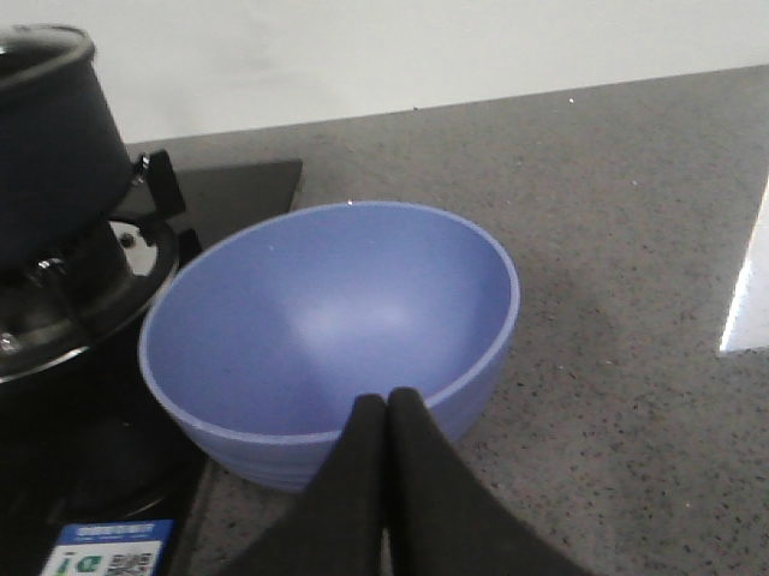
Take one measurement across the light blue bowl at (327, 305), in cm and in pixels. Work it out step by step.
Real size ≈ 13.8 cm
Opposite edges: (155, 395), (517, 280)
Apparent size = sqrt((517 - 155)^2 + (395 - 280)^2) = 380 px
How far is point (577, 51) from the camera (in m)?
0.574
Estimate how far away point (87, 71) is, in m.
0.319
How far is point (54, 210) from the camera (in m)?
0.305
